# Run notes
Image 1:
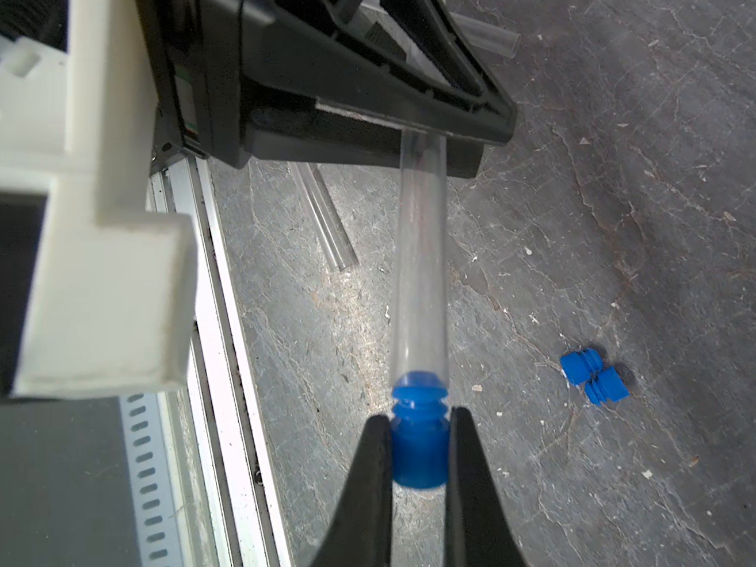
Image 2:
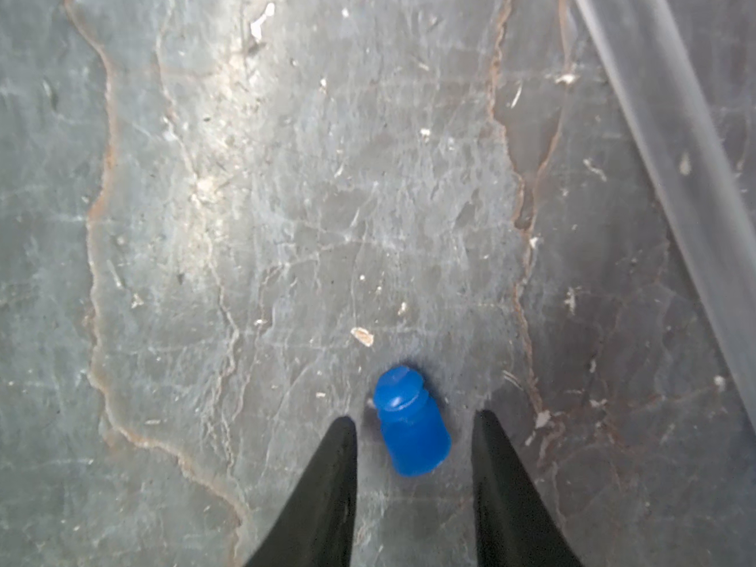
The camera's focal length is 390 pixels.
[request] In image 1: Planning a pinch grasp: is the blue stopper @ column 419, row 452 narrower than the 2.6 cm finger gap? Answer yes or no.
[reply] Yes
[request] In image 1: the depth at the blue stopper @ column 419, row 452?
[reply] Around 8.7 cm
